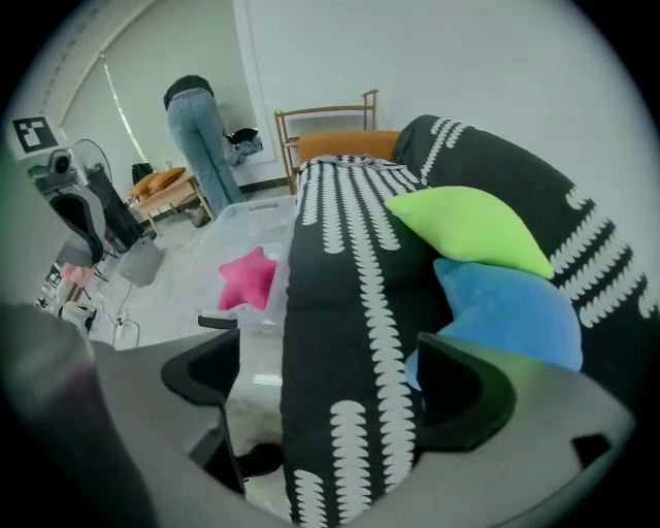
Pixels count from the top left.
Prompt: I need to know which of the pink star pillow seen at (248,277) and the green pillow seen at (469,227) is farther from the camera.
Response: The pink star pillow

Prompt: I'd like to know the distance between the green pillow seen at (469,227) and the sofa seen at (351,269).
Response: 233 mm

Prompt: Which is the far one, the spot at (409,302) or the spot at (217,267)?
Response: The spot at (217,267)

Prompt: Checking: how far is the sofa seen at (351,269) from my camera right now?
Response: 324 mm

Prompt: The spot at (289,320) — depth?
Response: 285 mm

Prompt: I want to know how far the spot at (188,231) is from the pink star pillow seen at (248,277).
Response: 1289 mm

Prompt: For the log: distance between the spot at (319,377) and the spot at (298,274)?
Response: 210 mm

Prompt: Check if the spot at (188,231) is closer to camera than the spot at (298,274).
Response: No

